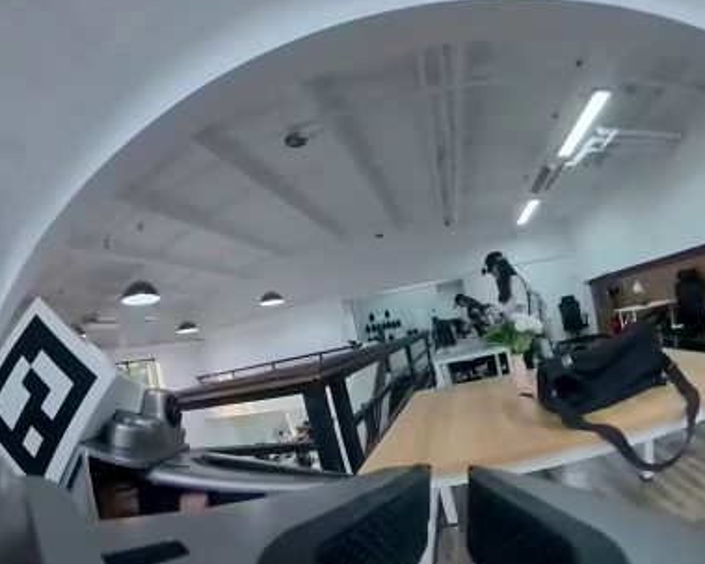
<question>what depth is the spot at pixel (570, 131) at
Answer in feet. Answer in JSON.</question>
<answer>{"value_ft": 7.6}</answer>
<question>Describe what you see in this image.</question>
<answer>A gripper's jaws are in the foreground of a bright, white-walled office with wooden tables, a dark railing, ceiling lights and people in the background.</answer>
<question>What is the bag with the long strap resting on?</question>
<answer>A wooden-topped table.</answer>
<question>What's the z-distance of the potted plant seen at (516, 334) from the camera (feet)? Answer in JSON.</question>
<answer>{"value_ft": 2.8}</answer>
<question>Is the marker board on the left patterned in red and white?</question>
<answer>No, it's black and white.</answer>
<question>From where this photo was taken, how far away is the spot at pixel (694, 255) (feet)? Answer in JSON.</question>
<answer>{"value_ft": 5.9}</answer>
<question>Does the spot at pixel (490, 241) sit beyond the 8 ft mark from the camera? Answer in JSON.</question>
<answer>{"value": true}</answer>
